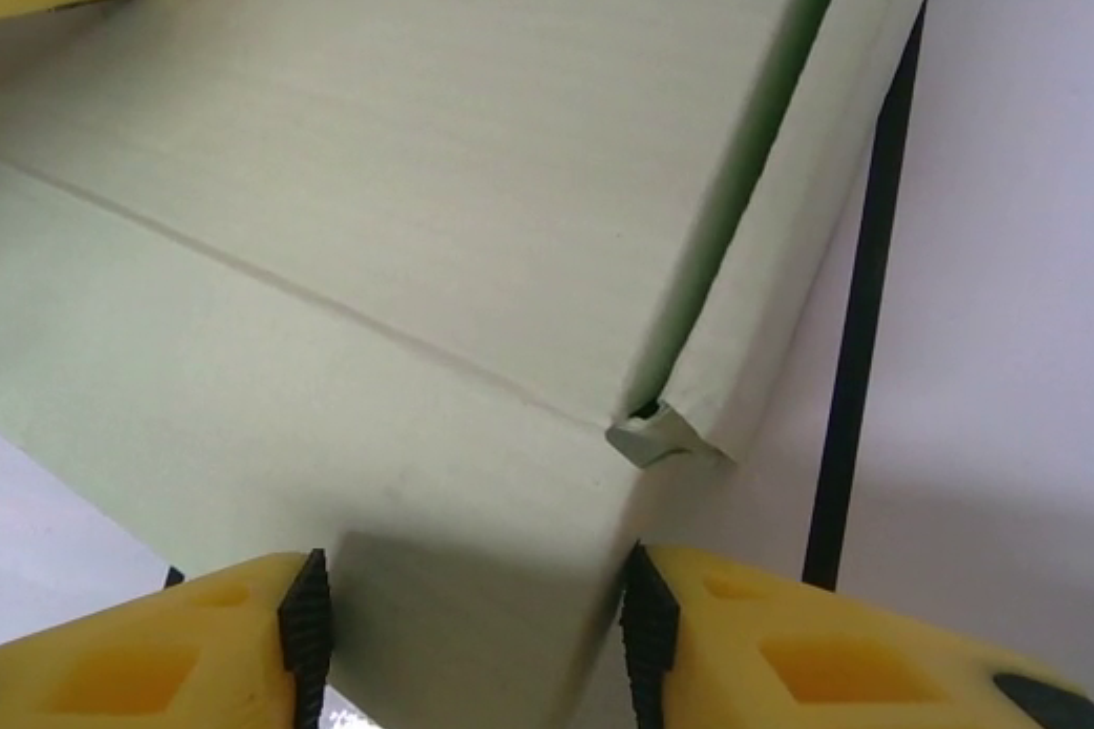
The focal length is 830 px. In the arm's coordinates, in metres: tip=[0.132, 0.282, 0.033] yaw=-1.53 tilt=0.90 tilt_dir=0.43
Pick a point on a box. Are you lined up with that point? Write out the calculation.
Box: at (421, 91)
Going straight down, the gripper lands at: (477, 594)
Offset right in the image ≈ -0.001 m
Offset up in the image ≈ 0.060 m
Image right, in the arm's axes = (cos(yaw), sin(yaw)) = (cos(-1.53), sin(-1.53)) = (0.041, -0.999)
Image up, in the arm's axes = (-sin(yaw), cos(yaw)) = (0.999, 0.041)
Move = offset right · image right + offset up · image up = -0.001 · (0.041, -0.999) + 0.060 · (0.999, 0.041) = (0.060, 0.003) m
New position = tip + move = (0.132, 0.282) + (0.060, 0.003) = (0.192, 0.285) m
Length of the move = √(0.060² + 0.003²) = 0.060 m
Lined up (within 0.02 m)? 0.060 ≥ 0.02, so no
